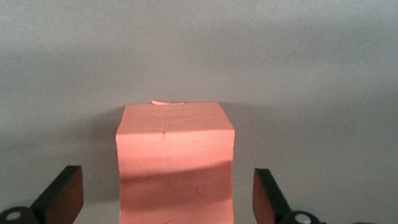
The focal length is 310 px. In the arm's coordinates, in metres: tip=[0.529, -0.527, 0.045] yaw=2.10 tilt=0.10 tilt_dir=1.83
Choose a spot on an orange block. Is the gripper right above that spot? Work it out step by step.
Orange block: at (176, 169)
Where the gripper would land: (168, 187)
Offset right in the image ≈ 0.003 m
Offset up in the image ≈ 0.012 m
Image right, in the arm's axes = (cos(yaw), sin(yaw)) = (cos(2.10), sin(2.10)) = (-0.505, 0.863)
Image up, in the arm's axes = (-sin(yaw), cos(yaw)) = (-0.863, -0.505)
Move = offset right × image right + offset up × image up = 0.003 × (-0.505, 0.863) + 0.012 × (-0.863, -0.505) = (-0.012, -0.003) m
Target = tip + move = (0.529, -0.527) + (-0.012, -0.003) = (0.517, -0.530) m
Distance to move = √((-0.012)² + (-0.003)²) = 0.012 m
Lined up (within 0.02 m)? 0.012 < 0.02, so yes
